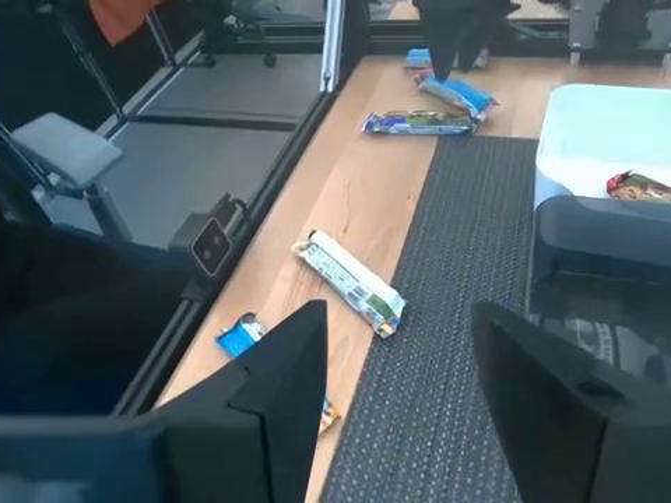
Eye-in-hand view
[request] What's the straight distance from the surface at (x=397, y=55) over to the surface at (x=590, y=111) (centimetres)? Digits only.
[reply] 34.6
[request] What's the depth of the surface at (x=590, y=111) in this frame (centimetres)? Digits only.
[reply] 40.3
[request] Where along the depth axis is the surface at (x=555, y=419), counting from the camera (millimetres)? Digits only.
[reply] 69
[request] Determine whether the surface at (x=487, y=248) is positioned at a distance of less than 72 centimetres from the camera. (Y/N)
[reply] Y
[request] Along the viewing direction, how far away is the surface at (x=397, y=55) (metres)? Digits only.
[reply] 0.673
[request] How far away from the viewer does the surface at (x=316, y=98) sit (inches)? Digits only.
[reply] 24.6
